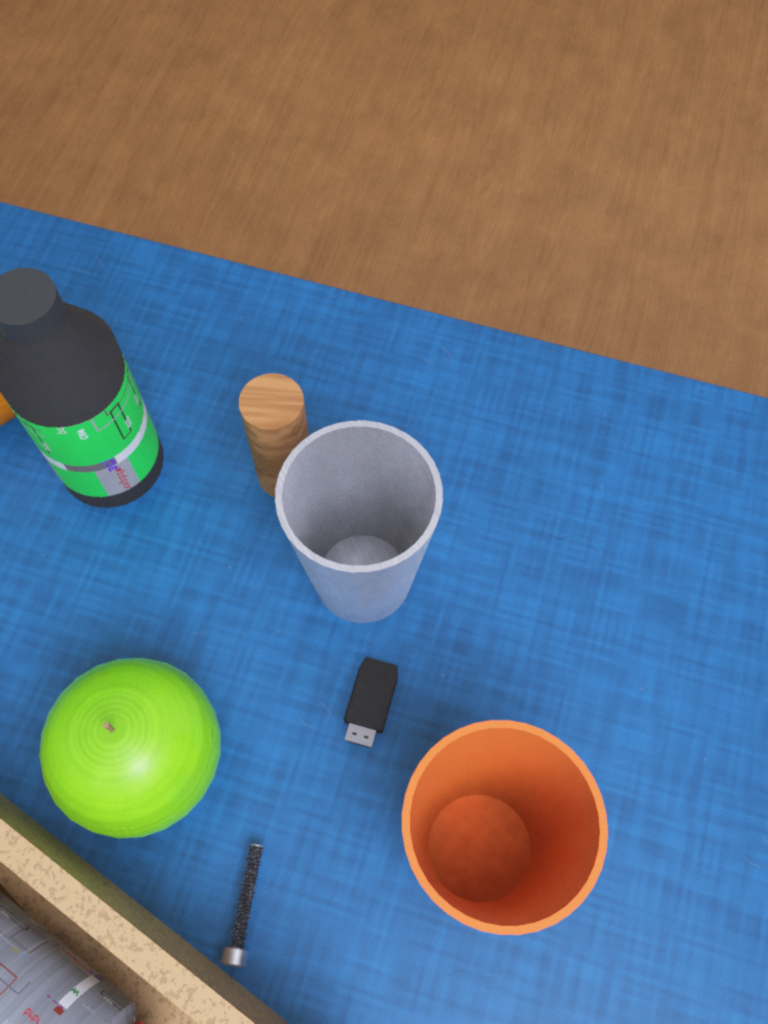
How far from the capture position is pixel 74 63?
1.541m

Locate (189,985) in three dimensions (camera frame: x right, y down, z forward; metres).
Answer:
(-0.076, 0.185, 0.380)

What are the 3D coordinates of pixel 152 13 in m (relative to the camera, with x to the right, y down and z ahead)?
(-0.379, -0.816, 1.587)

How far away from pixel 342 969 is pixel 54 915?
13.8 cm

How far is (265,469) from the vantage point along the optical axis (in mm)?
518

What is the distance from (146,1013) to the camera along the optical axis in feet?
1.443

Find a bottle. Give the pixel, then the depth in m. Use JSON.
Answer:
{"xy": [75, 393], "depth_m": 0.445}

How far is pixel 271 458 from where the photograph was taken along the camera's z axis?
503mm

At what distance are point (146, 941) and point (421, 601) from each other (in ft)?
0.712

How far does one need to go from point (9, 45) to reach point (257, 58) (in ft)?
1.313

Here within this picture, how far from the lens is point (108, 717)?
422 millimetres

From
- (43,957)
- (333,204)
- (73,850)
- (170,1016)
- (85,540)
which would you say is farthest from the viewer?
(333,204)

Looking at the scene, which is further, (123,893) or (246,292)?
(246,292)

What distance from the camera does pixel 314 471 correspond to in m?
0.462

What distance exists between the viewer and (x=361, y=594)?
45.6 centimetres

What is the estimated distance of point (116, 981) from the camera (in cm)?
44.5

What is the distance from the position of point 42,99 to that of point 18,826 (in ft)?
4.559

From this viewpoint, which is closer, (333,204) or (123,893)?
(123,893)
